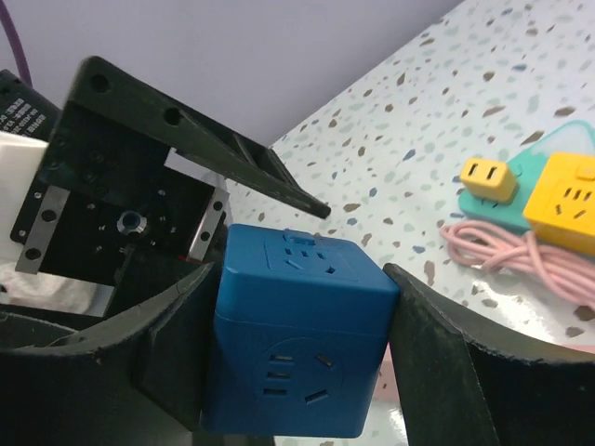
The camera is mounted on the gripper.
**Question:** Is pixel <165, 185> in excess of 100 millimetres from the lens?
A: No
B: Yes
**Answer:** B: Yes

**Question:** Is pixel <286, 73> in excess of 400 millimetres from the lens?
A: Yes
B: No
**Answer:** A: Yes

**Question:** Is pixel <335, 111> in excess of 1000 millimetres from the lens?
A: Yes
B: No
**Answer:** B: No

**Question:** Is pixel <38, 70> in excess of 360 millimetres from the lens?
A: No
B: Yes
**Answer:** B: Yes

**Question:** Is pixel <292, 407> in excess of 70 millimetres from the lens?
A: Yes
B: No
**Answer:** A: Yes

